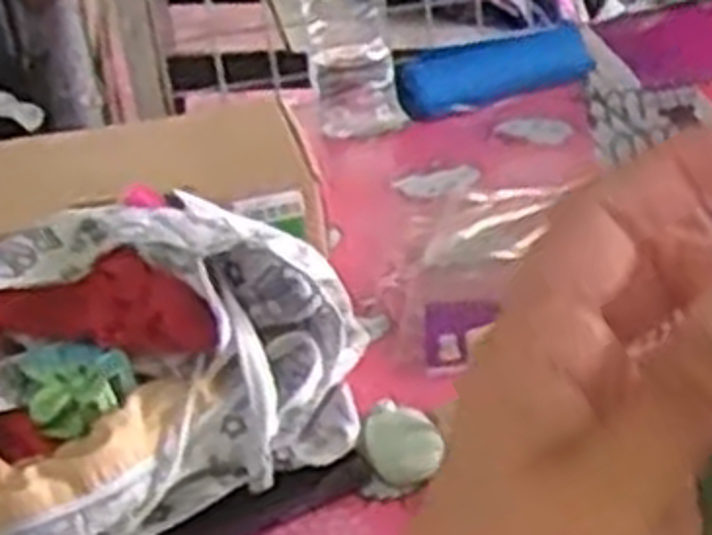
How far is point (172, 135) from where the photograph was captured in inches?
46.13

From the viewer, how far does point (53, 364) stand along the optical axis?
0.77 meters

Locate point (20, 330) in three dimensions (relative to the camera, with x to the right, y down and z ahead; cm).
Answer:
(-18.7, 3.6, 78.0)

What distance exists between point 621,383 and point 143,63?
124.3cm

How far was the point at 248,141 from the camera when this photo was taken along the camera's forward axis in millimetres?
1183

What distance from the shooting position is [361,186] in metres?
1.25

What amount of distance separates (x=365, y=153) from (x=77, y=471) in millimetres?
634

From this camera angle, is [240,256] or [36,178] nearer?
[240,256]

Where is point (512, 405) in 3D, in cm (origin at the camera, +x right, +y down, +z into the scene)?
(2.9, 2.6, 25.1)

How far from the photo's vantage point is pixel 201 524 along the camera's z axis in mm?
744

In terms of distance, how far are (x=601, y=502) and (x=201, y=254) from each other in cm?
52.8

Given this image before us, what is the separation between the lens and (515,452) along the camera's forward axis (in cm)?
24.7

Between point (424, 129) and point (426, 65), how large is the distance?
6.2cm

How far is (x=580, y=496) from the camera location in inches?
9.50

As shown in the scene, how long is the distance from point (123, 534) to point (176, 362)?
113 mm

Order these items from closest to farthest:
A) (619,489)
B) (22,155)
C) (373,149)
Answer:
(619,489)
(22,155)
(373,149)

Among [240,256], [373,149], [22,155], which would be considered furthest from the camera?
[373,149]

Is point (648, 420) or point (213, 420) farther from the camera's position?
point (213, 420)

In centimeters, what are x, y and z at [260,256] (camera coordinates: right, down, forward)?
(-5.2, -0.6, 75.8)

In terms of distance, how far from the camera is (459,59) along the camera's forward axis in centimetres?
129.6

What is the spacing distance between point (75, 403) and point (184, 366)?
6.7 centimetres

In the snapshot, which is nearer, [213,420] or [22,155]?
[213,420]

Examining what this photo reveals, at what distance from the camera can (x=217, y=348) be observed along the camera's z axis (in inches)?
30.26
